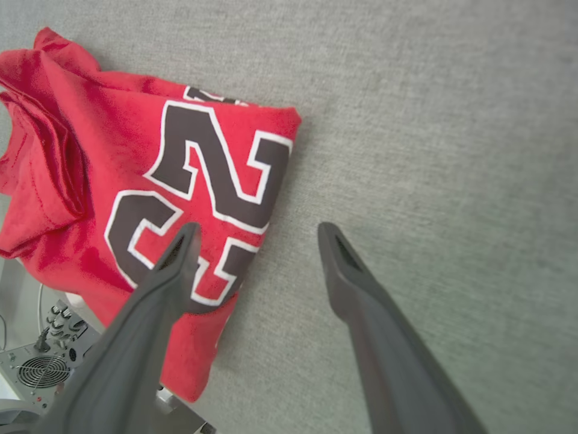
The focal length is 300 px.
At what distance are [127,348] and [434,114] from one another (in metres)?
0.129

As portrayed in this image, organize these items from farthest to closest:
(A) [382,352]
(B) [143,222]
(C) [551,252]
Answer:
1. (B) [143,222]
2. (C) [551,252]
3. (A) [382,352]

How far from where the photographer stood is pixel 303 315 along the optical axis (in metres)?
0.143

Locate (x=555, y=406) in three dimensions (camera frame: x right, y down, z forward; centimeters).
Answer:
(9.6, 6.8, 11.1)

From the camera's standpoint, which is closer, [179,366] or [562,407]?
[562,407]

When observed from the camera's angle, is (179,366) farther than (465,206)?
Yes

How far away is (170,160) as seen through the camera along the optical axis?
14.4cm

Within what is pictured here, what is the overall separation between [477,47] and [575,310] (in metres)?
0.100

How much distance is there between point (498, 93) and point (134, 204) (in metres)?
0.157

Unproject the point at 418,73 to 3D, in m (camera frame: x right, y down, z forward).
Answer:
(0.051, -0.057, 0.122)

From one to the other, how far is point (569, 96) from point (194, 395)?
0.198m

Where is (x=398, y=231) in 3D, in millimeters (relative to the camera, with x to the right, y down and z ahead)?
(44, 6, 126)

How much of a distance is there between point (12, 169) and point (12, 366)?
0.767 m

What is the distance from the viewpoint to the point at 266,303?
5.92 inches

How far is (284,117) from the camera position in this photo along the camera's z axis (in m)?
0.123

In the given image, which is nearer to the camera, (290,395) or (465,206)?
(465,206)

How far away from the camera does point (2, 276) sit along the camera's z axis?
34.69 inches

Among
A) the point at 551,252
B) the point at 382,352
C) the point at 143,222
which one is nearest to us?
the point at 382,352

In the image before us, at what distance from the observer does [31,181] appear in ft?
0.502

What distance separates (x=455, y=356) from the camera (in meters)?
0.121

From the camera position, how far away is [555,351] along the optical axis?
0.110 m

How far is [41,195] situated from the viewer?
0.488 ft

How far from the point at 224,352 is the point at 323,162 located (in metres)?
0.118
